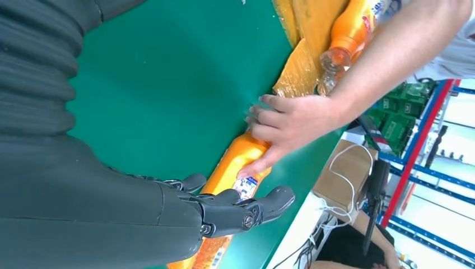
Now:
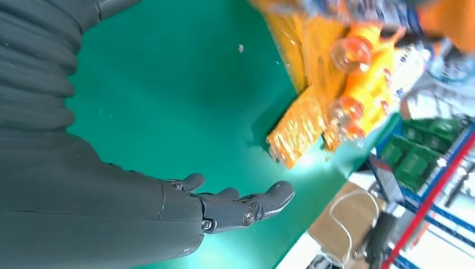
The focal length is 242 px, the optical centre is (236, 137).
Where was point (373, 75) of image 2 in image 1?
[354, 24]
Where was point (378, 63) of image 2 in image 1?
[358, 10]
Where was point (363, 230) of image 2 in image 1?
[362, 178]
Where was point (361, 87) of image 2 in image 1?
[346, 36]
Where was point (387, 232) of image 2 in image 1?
[382, 178]
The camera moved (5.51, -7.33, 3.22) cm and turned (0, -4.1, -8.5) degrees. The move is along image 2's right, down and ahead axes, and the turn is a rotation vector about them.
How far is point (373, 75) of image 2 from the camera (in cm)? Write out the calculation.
Match in image 1: (354, 24)
Lens distortion: small
Corrected for the turn = (354, 24) rotated by (0, 4.1, 8.5) degrees = (393, 40)
Parallax in y = 40 - 75 = -35 px
Pixels from centre = 40 - 137 = -97 px
Depth = (focal length * move down - pixels from centre * move ahead) / parallax = (242 * (-7.33) - (-97) * 3.22) / (-35) = (-1773.86 - (-312.34)) / (-35) = -1461.52 / (-35) = 41.8 cm
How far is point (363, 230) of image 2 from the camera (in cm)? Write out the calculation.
Match in image 1: (362, 178)
Lens distortion: small
Corrected for the turn = (362, 178) rotated by (0, 4.1, 8.5) degrees = (377, 200)
Parallax in y = 200 - 230 = -30 px
Pixels from centre = 200 - 137 = 63 px
Depth = (focal length * move down - pixels from centre * move ahead) / parallax = (242 * (-7.33) - 63 * 3.22) / (-30) = (-1773.86 - 202.86) / (-30) = -1976.72 / (-30) = 65.9 cm
